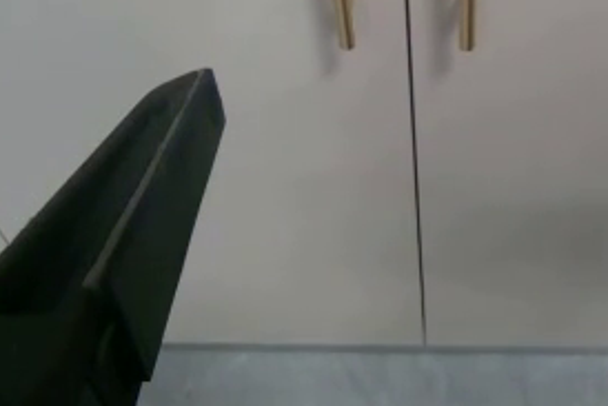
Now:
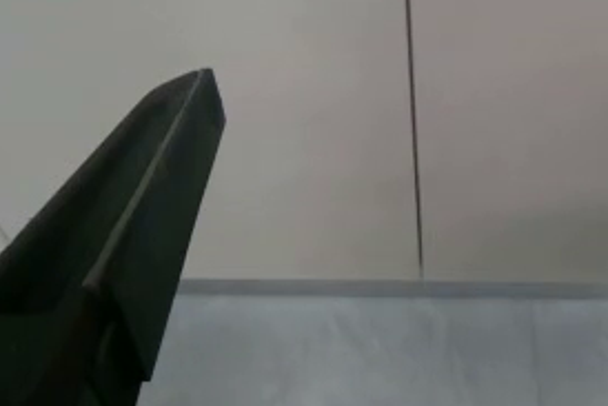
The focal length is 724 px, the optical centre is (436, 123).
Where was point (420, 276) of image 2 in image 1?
[422, 342]
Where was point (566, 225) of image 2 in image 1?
[553, 302]
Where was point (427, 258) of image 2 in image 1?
[428, 325]
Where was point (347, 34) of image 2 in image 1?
[361, 159]
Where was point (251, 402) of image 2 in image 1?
out of view
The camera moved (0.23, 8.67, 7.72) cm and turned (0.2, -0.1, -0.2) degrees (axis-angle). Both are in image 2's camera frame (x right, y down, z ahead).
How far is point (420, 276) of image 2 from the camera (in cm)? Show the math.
In image 1: (422, 342)
Lens distortion: small
With the camera's turn undone = (422, 342) rotated by (-0.2, 0.1, 0.2) degrees = (422, 345)
Shift in y = 345 - 276 = 69 px
Pixels from centre = 345 - 123 = 222 px
Depth = (focal length · move down - pixels from centre · move ahead) / shift = (724 · 8.67 - 222 · 7.72) / 69 = (6277.08 - 1713.84) / 69 = 4563.24 / 69 = 66.1 cm
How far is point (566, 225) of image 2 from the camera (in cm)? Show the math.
In image 1: (553, 302)
Lens distortion: small
With the camera's turn undone = (553, 302) rotated by (-0.2, 0.1, 0.2) degrees = (554, 305)
Shift in y = 305 - 225 = 80 px
Pixels from centre = 305 - 123 = 182 px
Depth = (focal length · move down - pixels from centre · move ahead) / shift = (724 · 8.67 - 182 · 7.72) / 80 = (6277.08 - 1405.04) / 80 = 4872.04 / 80 = 60.9 cm
